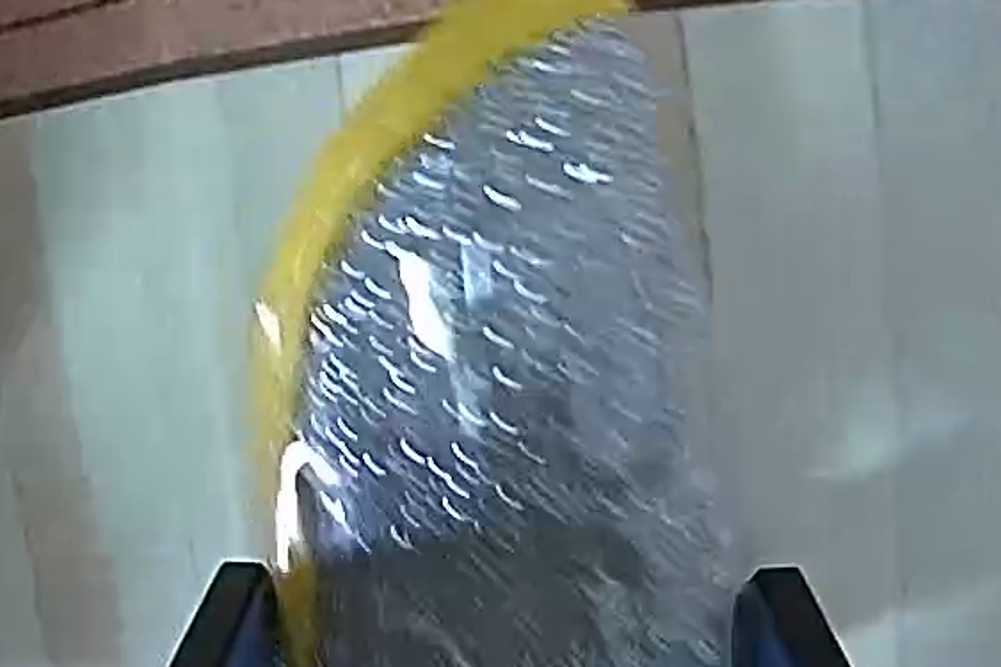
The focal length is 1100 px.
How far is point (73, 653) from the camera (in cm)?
14.4
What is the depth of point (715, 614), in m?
0.11
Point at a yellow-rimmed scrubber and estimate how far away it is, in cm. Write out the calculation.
Location: (516, 529)
Opposite edges: (283, 620), (732, 568)
Span in the image = √((732 - 283)² + (620 - 568)²) = 452 px
Real span ≈ 5.0 cm
Distance = focal length · real span / span in the image = 1100 · 5.0 / 452 = 12.2 cm
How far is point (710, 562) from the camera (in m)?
0.11
